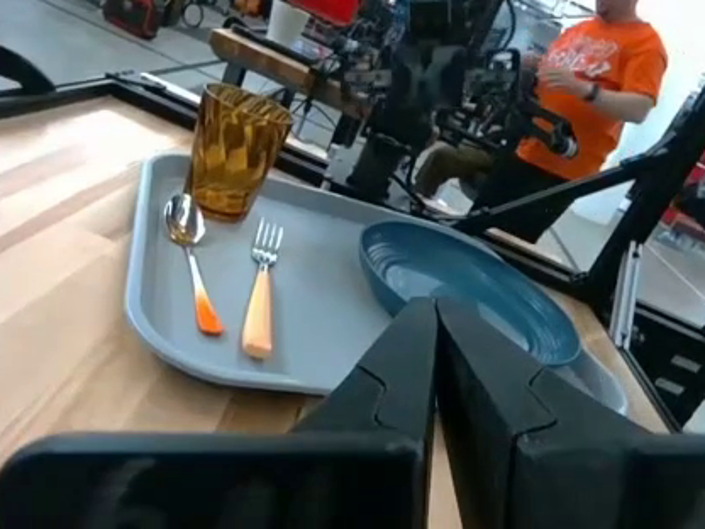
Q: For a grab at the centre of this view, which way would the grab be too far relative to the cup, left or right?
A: right
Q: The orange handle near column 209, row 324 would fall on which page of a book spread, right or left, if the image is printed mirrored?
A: right
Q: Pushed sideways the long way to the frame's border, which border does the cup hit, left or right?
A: right
